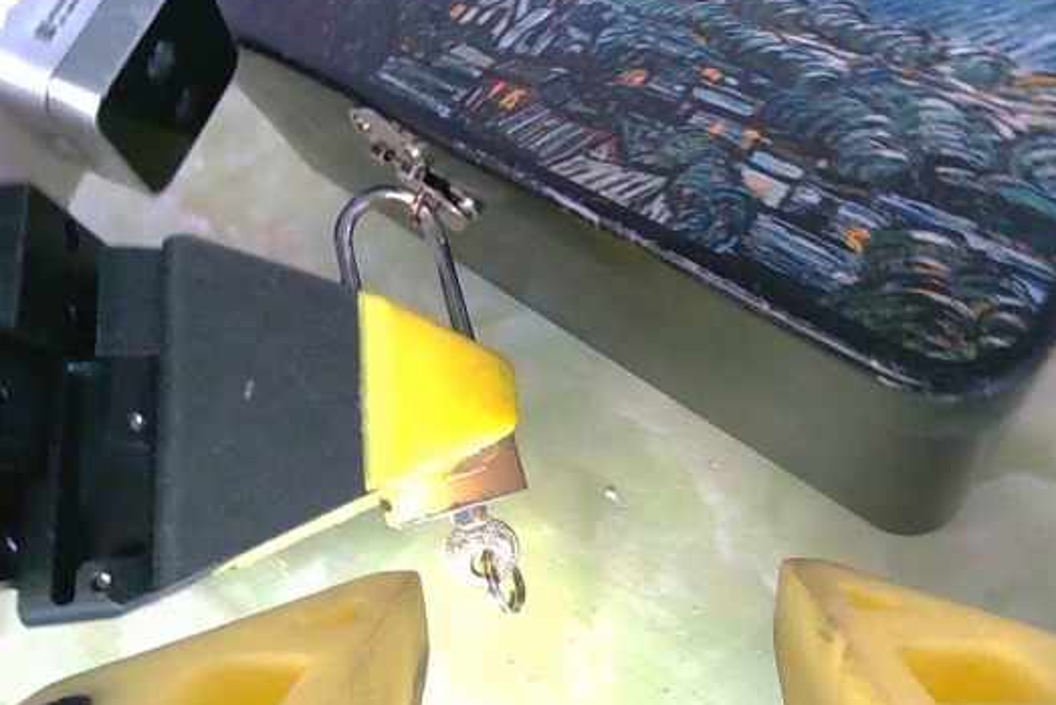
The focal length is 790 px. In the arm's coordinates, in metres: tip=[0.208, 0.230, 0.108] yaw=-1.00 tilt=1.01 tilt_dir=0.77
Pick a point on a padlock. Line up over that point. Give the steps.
Padlock: at (455, 483)
Going straight down, the gripper lands at: (738, 676)
Error right in the image ≈ -0.045 m
Error up in the image ≈ 0.034 m
Image right, in the arm's axes = (cos(yaw), sin(yaw)) = (cos(-1.00), sin(-1.00)) = (0.540, -0.841)
Image up, in the arm's axes = (-sin(yaw), cos(yaw)) = (0.841, 0.540)
Move = error right × image right + error up × image up = -0.045 × (0.540, -0.841) + 0.034 × (0.841, 0.540) = (0.004, 0.056) m
Target = tip + move = (0.208, 0.230) + (0.004, 0.056) = (0.212, 0.286) m
Length of the move = √(0.004² + 0.056²) = 0.056 m
Lined up before the move (within 0.02 m)? 0.056 ≥ 0.02, so no
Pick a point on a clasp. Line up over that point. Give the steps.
Clasp: at (414, 170)
Going straight down, the gripper lands at: (738, 676)
Error right in the image ≈ -0.045 m
Error up in the image ≈ 0.094 m
Image right, in the arm's axes = (cos(yaw), sin(yaw)) = (cos(-1.00), sin(-1.00)) = (0.540, -0.841)
Image up, in the arm's axes = (-sin(yaw), cos(yaw)) = (0.841, 0.540)
Move = error right × image right + error up × image up = -0.045 × (0.540, -0.841) + 0.094 × (0.841, 0.540) = (0.055, 0.089) m
Target = tip + move = (0.208, 0.230) + (0.055, 0.089) = (0.263, 0.319) m
Length of the move = √(0.055² + 0.089²) = 0.105 m
Lined up before the move (within 0.02 m)? 0.105 ≥ 0.02, so no
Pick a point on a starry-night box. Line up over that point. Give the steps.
Starry-night box: at (782, 116)
Going straight down, the gripper lands at: (738, 676)
Error right in the image ≈ 0.031 m
Error up in the image ≈ 0.076 m
Image right, in the arm's axes = (cos(yaw), sin(yaw)) = (cos(-1.00), sin(-1.00)) = (0.540, -0.841)
Image up, in the arm's axes = (-sin(yaw), cos(yaw)) = (0.841, 0.540)
Move = error right × image right + error up × image up = 0.031 × (0.540, -0.841) + 0.076 × (0.841, 0.540) = (0.081, 0.015) m
Target = tip + move = (0.208, 0.230) + (0.081, 0.015) = (0.289, 0.245) m
Length of the move = √(0.081² + 0.015²) = 0.082 m
Lined up before the move (within 0.02 m)? 0.082 ≥ 0.02, so no
